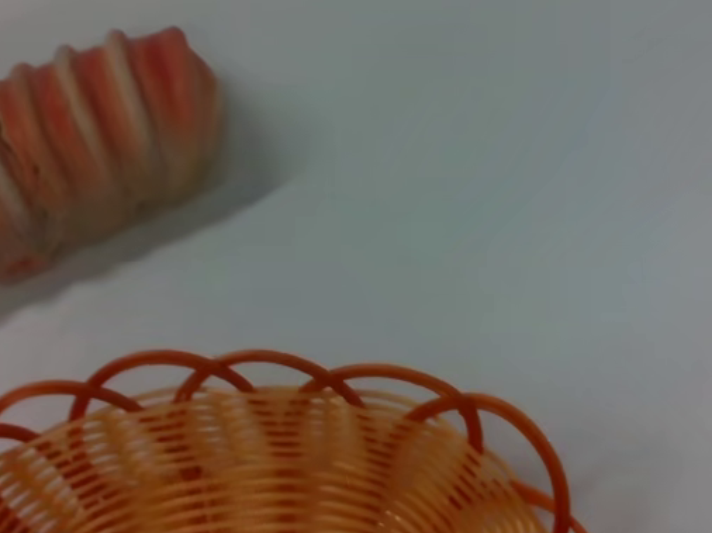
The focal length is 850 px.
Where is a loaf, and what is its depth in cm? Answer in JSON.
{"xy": [44, 161], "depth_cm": 25.9}
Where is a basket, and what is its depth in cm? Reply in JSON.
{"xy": [390, 511], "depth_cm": 22.2}
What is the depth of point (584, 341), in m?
0.26
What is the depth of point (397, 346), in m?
0.26
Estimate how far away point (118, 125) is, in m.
0.26
